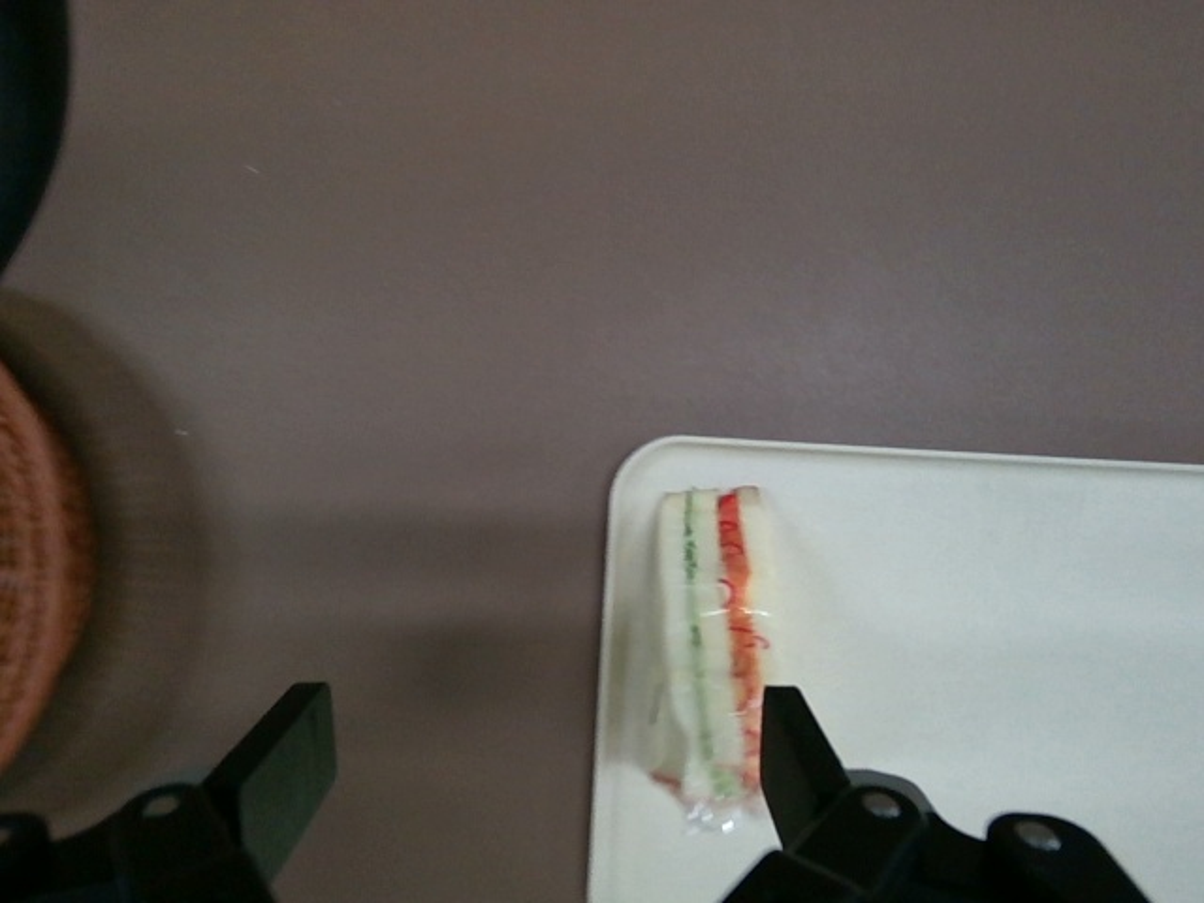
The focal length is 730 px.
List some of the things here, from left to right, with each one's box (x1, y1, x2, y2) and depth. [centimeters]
brown woven basket: [0, 365, 94, 771]; 32.2 cm
white tray: [589, 436, 1204, 903]; 35.5 cm
wrapped sandwich: [651, 487, 771, 830]; 34.2 cm

